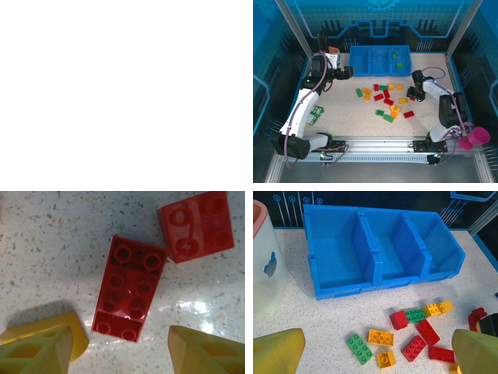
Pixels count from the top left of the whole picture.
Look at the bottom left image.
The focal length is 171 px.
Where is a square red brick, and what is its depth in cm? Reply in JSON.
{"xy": [197, 224], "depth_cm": 8.5}
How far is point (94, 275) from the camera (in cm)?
12.0
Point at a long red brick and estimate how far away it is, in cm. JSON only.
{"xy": [130, 291], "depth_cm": 10.0}
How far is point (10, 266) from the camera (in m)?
0.123
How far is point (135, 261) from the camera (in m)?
0.096
